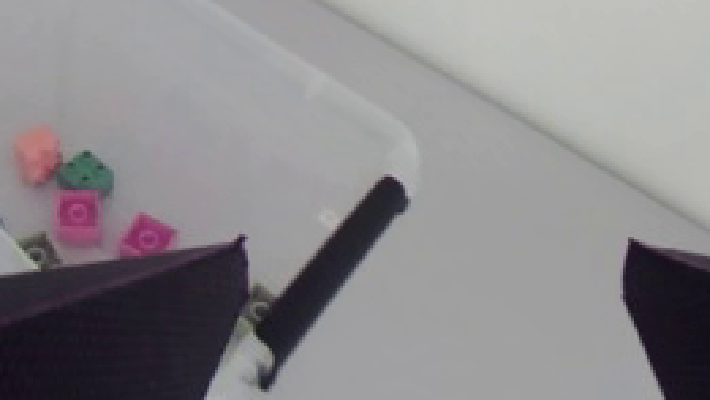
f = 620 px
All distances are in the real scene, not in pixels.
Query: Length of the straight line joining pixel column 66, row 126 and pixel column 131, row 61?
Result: 10.3 centimetres
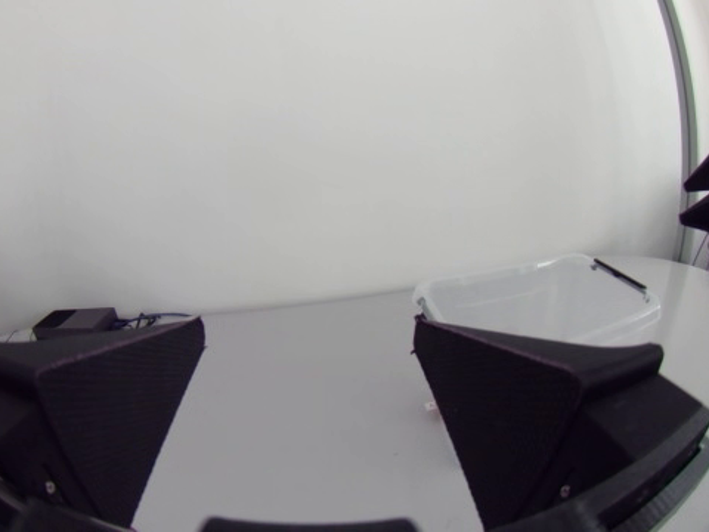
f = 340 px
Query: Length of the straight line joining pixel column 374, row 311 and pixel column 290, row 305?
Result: 20.0 centimetres
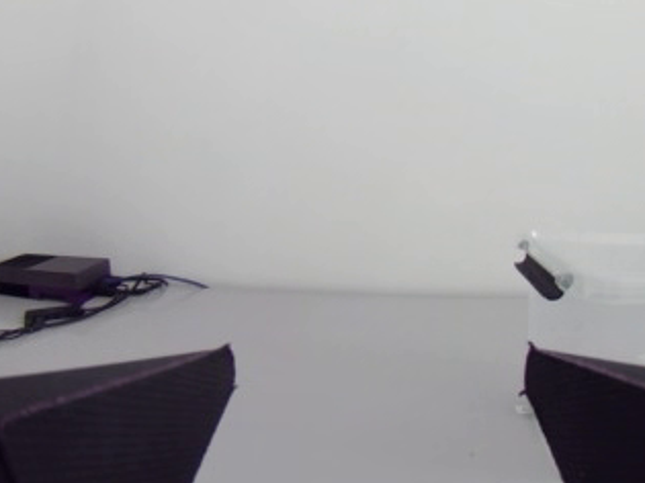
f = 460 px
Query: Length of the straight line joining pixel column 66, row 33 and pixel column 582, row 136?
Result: 101.7 centimetres
